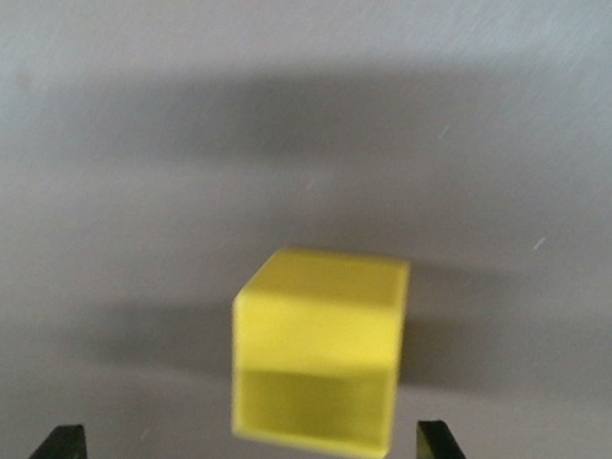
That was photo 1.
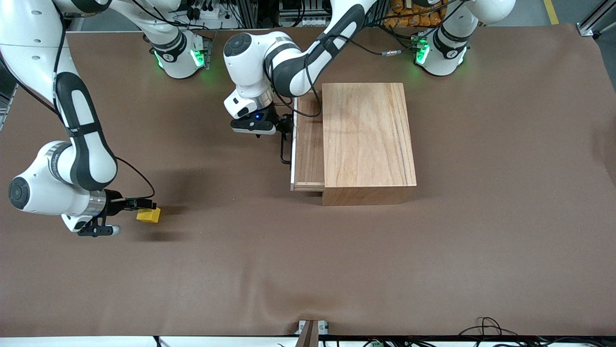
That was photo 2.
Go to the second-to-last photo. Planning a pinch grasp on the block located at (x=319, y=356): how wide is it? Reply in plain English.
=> My estimate is 5.2 cm.
